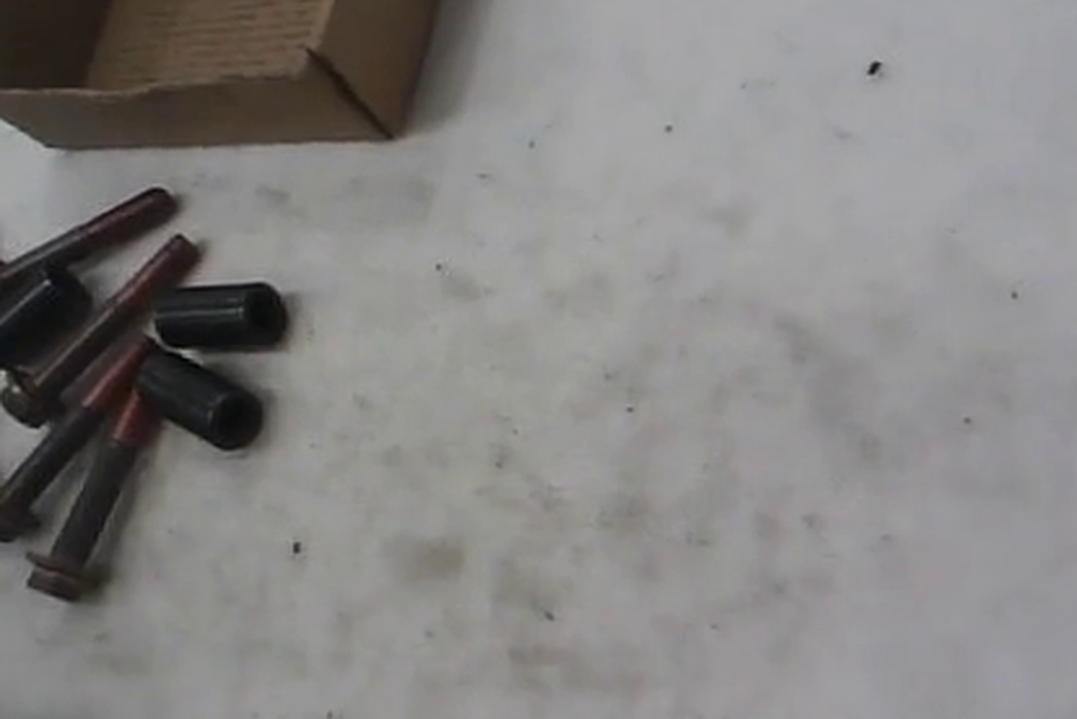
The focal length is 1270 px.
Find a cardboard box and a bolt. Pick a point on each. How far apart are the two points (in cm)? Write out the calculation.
Cardboard box: pixel (110, 32), depth ~ 43.0 cm
Bolt: pixel (29, 395), depth ~ 37.7 cm
Offset across the image ~ 12.6 cm
Depth offset = 43.0 - 37.7 = 5.3 cm
Straight-line distance = sqrt(offset across the image**2 + depth offset**2) = sqrt(12.6**2 + 5.3**2) = 13.7 cm
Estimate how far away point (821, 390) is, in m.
0.273
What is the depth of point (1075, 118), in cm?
26.4
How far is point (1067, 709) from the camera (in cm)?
23.1
